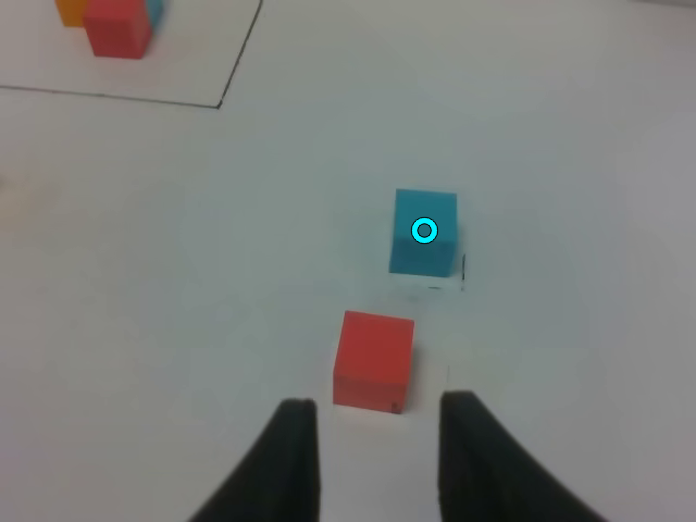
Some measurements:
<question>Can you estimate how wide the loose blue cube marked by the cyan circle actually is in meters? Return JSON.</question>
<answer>{"estimate_m": 0.046}</answer>
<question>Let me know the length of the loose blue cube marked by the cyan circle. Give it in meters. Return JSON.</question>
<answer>{"estimate_m": 0.066}</answer>
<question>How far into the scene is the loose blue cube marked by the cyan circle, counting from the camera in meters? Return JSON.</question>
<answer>{"estimate_m": 0.396}</answer>
